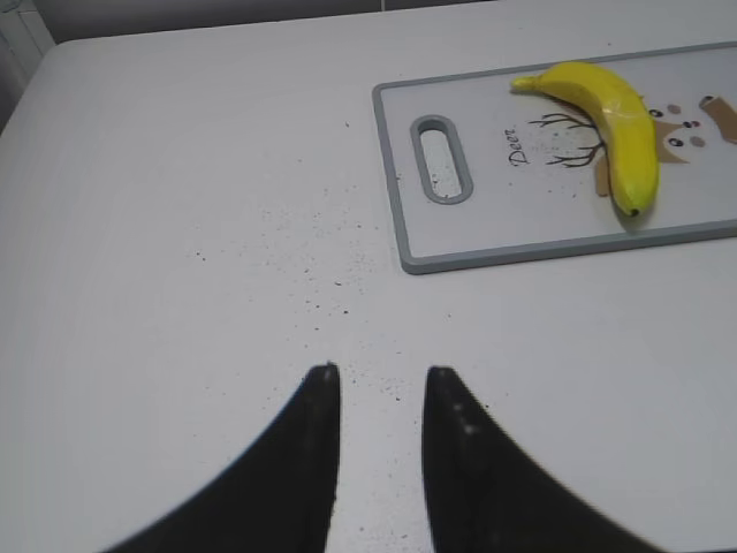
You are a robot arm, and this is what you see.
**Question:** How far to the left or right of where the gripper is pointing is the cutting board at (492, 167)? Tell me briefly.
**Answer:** 95 millimetres right to line up with the cutting board.

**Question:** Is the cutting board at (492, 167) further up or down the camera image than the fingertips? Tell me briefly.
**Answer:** In the camera image, the cutting board at (492, 167) appears further up.

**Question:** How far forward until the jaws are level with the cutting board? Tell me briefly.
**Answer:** 363 millimetres along the approach axis.

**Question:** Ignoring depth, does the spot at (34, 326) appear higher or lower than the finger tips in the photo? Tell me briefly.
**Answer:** In the photo, the spot at (34, 326) appears higher than the finger tips.

